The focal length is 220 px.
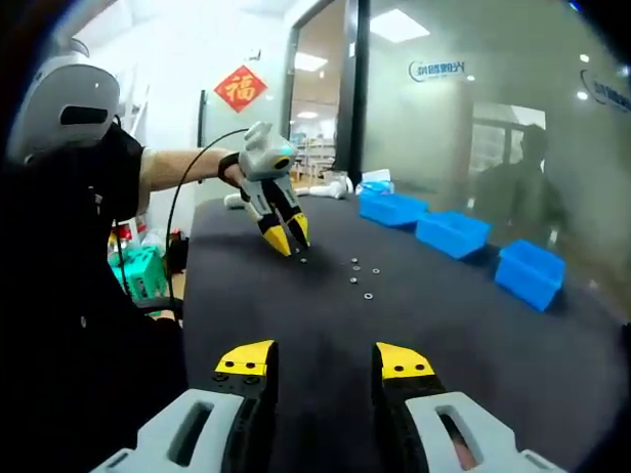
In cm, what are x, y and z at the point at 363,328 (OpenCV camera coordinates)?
(4.4, 8.7, 18.9)

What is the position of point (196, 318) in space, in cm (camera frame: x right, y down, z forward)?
(-12.1, 8.2, 18.4)

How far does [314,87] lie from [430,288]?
1.720m

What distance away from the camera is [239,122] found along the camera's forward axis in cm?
152.8

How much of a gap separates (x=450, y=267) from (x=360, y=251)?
6.12 inches

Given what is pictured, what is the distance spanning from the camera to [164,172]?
0.307 metres

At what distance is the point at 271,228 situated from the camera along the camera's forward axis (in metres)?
0.302

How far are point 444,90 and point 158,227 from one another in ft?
7.114

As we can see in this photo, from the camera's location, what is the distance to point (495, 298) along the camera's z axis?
0.214 metres

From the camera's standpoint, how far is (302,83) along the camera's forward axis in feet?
4.886

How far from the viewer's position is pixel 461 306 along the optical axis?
0.208 metres

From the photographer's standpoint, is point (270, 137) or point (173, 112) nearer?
point (270, 137)

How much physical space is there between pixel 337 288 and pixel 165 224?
1.932 metres

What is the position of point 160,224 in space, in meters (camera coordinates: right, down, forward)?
(-1.395, -0.115, 1.585)

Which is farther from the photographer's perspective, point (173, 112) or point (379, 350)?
point (173, 112)

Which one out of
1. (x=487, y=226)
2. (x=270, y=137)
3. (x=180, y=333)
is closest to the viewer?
(x=270, y=137)

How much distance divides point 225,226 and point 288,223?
174 mm

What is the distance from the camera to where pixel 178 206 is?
5.240ft

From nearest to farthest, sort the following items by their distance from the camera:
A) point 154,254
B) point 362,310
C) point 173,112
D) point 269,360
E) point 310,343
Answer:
1. point 269,360
2. point 310,343
3. point 362,310
4. point 154,254
5. point 173,112

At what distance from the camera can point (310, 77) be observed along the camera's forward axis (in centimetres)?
140.5

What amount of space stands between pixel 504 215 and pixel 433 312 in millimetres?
476

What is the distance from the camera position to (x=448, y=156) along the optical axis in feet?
1.866

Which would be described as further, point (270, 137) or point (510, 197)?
point (510, 197)
